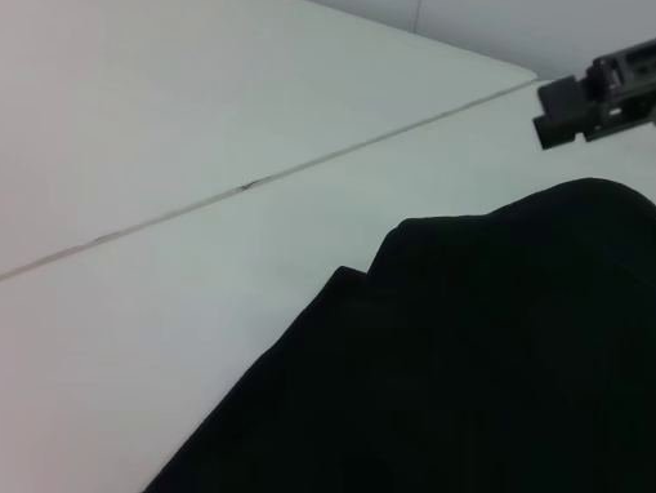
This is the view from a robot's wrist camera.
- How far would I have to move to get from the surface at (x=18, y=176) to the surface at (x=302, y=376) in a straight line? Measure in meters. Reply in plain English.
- Taking depth into account, the surface at (x=18, y=176) and the surface at (x=302, y=376) are 0.24 meters apart.
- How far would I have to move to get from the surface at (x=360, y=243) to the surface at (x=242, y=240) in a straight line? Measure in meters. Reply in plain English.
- Taking depth into account, the surface at (x=360, y=243) and the surface at (x=242, y=240) are 0.07 meters apart.
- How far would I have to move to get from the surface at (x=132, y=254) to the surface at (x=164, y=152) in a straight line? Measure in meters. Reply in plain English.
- Taking depth into account, the surface at (x=132, y=254) and the surface at (x=164, y=152) are 0.14 meters apart.
